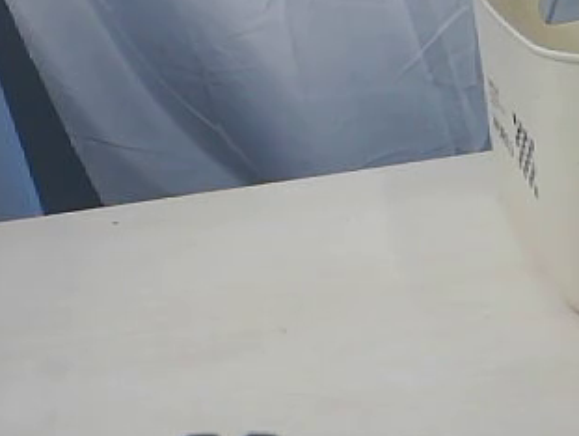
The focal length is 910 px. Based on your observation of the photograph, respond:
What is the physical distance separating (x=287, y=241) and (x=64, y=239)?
0.18 meters

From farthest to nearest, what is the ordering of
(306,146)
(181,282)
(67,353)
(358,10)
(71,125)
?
1. (71,125)
2. (306,146)
3. (358,10)
4. (181,282)
5. (67,353)

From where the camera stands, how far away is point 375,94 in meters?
0.86

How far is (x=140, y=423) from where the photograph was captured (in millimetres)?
470

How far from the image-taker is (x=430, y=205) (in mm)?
640

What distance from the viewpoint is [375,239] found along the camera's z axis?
1.998 feet

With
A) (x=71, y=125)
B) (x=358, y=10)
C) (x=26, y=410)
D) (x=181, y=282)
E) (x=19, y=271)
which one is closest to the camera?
(x=26, y=410)

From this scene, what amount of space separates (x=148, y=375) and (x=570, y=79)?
0.877ft

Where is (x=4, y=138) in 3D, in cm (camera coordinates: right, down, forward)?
(-34.0, -9.5, 107.9)

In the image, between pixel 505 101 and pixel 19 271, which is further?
pixel 19 271

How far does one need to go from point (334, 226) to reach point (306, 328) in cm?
12.6

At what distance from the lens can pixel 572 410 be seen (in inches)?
16.96

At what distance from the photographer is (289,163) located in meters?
0.93

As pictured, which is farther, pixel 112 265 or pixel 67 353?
pixel 112 265

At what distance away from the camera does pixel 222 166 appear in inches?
38.25

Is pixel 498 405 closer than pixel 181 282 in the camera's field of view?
Yes

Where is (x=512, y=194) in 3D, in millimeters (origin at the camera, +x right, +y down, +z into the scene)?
(134, -14, 564)

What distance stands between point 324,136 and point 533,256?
1.287ft

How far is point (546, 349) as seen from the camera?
0.47 metres

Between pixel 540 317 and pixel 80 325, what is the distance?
0.902 feet

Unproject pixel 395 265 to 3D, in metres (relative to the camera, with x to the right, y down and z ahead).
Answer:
(0.066, 0.030, 0.573)

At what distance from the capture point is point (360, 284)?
0.56m

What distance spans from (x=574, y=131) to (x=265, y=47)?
47.7cm
